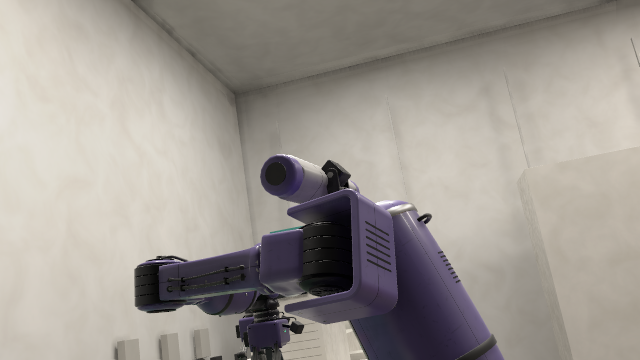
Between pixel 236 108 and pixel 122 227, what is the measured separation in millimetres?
3604

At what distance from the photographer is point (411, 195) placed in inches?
266.17

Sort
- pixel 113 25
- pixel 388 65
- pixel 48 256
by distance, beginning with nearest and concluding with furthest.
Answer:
pixel 48 256, pixel 113 25, pixel 388 65

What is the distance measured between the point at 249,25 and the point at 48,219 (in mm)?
3256

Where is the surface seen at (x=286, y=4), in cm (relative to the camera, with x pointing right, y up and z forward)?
(-34.2, 179.3, 561.4)

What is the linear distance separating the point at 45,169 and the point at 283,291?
3.077 metres

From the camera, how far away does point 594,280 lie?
196.13 inches

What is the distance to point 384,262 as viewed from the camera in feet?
2.860

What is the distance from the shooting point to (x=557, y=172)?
5235 mm

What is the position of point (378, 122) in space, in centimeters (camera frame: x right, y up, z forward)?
(74.9, 73.7, 703.9)

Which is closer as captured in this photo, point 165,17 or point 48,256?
point 48,256

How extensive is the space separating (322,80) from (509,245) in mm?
3155

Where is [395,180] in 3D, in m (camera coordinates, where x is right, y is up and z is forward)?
(0.940, -0.006, 6.842)

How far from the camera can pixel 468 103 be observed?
6823 millimetres

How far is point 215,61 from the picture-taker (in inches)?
258.42

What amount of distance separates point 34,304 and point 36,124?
1132 mm

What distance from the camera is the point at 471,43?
6.964 meters

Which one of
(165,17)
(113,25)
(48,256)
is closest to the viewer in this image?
(48,256)

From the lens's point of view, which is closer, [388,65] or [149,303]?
[149,303]

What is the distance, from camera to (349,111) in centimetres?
715.7

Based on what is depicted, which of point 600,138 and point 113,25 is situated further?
point 600,138

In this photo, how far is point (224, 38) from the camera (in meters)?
6.077

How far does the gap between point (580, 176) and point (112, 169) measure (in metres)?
4.166
